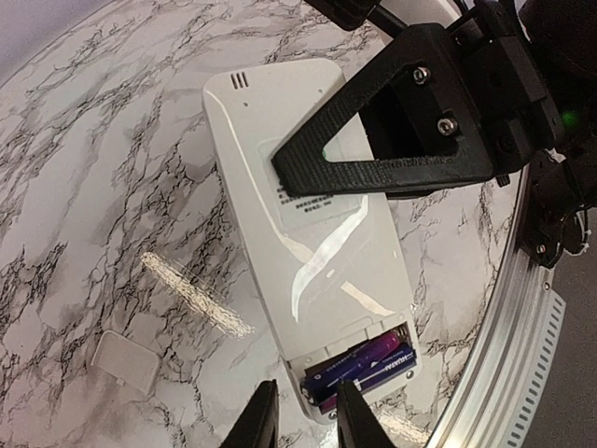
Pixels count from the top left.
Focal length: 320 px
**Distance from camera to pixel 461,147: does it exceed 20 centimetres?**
No

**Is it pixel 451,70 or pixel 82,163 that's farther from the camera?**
Of pixel 451,70 and pixel 82,163, the one sitting further away is pixel 82,163.

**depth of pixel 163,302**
Judging by eye, pixel 163,302 is 24.1 centimetres from the camera.

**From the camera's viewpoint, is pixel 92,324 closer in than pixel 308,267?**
No

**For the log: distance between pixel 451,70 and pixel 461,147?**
The distance from pixel 451,70 to pixel 461,147 is 3.0 centimetres.

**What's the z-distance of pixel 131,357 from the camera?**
Pixel 131,357 appears at a camera distance of 21.9 centimetres.

